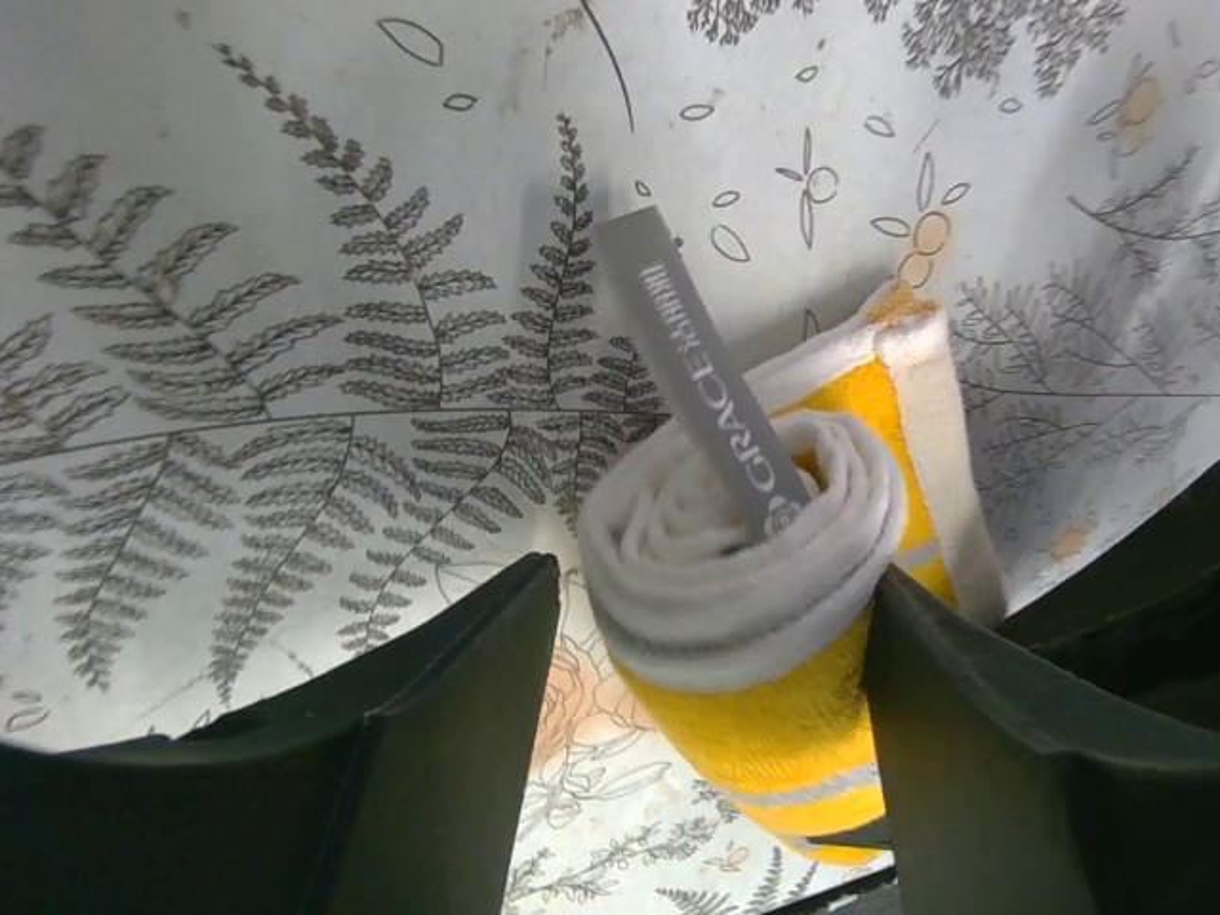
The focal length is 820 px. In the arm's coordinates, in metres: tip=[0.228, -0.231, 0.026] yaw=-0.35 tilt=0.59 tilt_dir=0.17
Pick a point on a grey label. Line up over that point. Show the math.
Grey label: at (700, 382)
Going straight down, the gripper lands at: (648, 506)
Gap right in the picture ≈ -0.002 m
Gap up in the picture ≈ 0.041 m
Picture right, in the arm's axes = (cos(yaw), sin(yaw)) = (cos(-0.35), sin(-0.35)) = (0.939, -0.343)
Picture up, in the arm's axes = (-sin(yaw), cos(yaw)) = (0.343, 0.939)
Move = gap right * picture right + gap up * picture up = -0.002 * (0.939, -0.343) + 0.041 * (0.343, 0.939) = (0.012, 0.039) m
New position = tip + move = (0.228, -0.231) + (0.012, 0.039) = (0.240, -0.192) m
Length of the move = sqrt(0.012^2 + 0.039^2) = 0.041 m
Lined up already (within 0.02 m)? 0.041 >= 0.02, so no
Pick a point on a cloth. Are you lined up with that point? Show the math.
Cloth: at (734, 618)
Going straight down, the gripper lands at: (648, 506)
Gap right in the picture ≈ -0.008 m, after correcting for the viewing angle (in raw pixels, the point is right of the landing spot)
Gap up in the picture ≈ 0.013 m, after correcting for the viewing angle (in raw pixels, the point is below the landing spot)
Picture right, in the arm's axes = (cos(yaw), sin(yaw)) = (cos(-0.35), sin(-0.35)) = (0.939, -0.343)
Picture up, in the arm's axes = (-sin(yaw), cos(yaw)) = (0.343, 0.939)
Move = gap right * picture right + gap up * picture up = -0.008 * (0.939, -0.343) + 0.013 * (0.343, 0.939) = (-0.003, 0.015) m
New position = tip + move = (0.228, -0.231) + (-0.003, 0.015) = (0.225, -0.216) m
Length of the move = sqrt((-0.003)^2 + 0.015^2) = 0.015 m
Lined up (within 0.02 m)? 0.015 < 0.02, so yes
